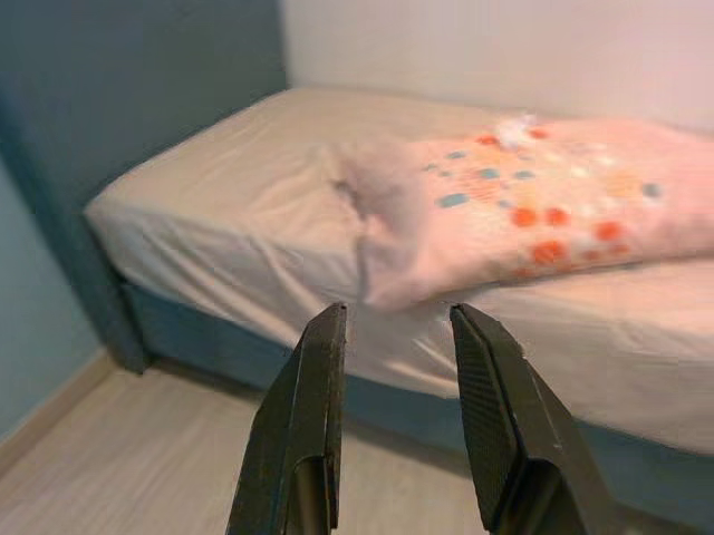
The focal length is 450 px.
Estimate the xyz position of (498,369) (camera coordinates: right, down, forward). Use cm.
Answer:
(2.6, 1.9, 8.2)

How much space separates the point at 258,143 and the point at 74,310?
52.8 cm

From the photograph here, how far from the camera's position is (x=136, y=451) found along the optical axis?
3.016 ft

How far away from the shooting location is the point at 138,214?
0.805 metres

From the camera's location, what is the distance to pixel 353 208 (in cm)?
78.3

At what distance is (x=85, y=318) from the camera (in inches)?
38.48

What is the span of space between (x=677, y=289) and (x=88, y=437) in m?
1.100

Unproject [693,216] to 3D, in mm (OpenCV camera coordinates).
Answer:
(455, -62, 609)

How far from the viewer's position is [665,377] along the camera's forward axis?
0.550 metres

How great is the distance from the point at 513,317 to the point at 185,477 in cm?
70.1

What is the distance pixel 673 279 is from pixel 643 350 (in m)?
0.139

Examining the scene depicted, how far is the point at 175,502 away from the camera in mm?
839

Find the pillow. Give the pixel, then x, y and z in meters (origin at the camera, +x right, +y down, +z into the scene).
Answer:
(526, 206), at (0.216, -0.072, 0.578)

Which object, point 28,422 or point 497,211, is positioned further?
point 28,422

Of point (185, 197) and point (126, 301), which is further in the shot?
point (126, 301)

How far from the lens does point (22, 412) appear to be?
90.0 cm

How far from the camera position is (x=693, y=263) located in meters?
0.650

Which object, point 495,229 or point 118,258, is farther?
point 118,258
